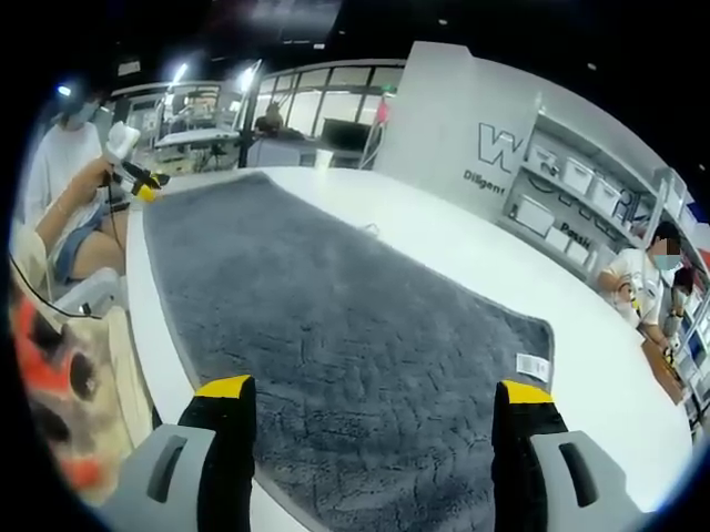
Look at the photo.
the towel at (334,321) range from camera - 21.3 cm.
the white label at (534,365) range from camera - 21.7 cm.
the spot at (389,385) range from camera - 16.9 cm.
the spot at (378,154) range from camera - 273.2 cm.
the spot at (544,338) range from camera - 24.2 cm.
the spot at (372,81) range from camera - 289.8 cm.
